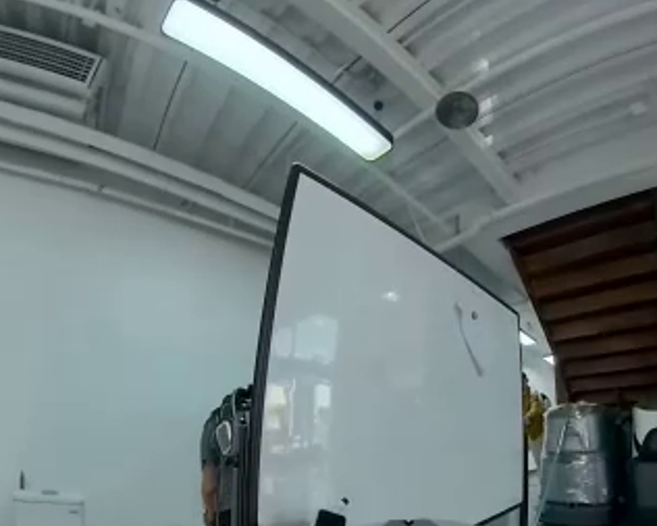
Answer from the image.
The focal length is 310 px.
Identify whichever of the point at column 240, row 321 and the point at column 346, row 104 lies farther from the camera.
point at column 240, row 321

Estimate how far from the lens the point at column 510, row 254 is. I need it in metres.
2.40

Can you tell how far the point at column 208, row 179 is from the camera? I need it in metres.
2.08

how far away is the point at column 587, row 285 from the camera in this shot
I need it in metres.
2.11

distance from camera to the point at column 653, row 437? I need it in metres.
0.78

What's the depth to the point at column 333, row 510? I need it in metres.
0.48

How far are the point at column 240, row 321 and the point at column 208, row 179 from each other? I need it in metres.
1.01

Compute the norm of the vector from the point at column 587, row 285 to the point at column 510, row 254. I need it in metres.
0.73

